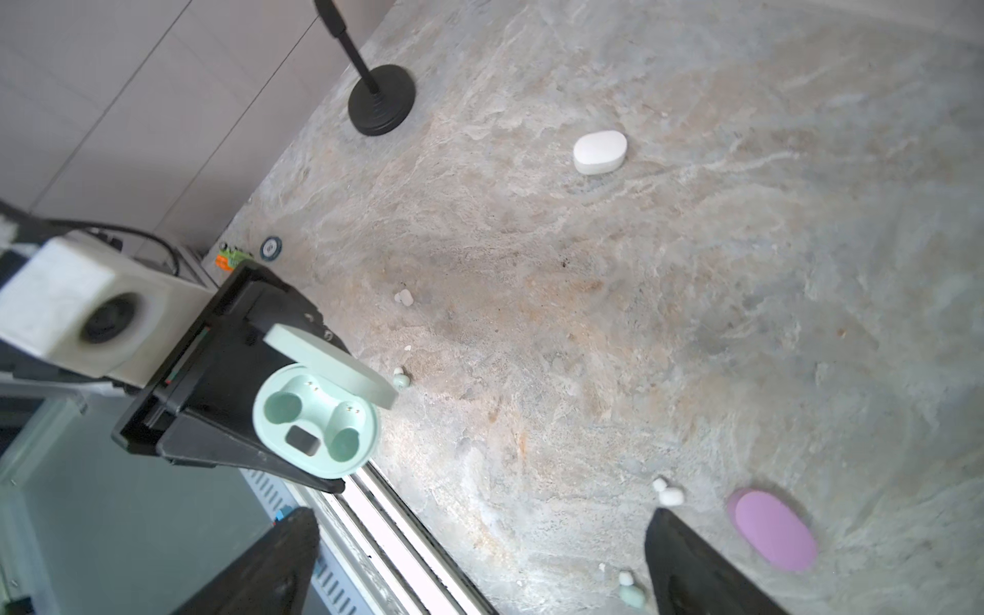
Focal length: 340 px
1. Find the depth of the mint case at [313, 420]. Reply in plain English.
Its depth is about 17.0 centimetres.
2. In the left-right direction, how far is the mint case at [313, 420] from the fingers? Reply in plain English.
It's 8.1 centimetres left.
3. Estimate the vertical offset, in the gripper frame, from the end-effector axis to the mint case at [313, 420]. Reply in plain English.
Move the gripper 2.7 centimetres down.
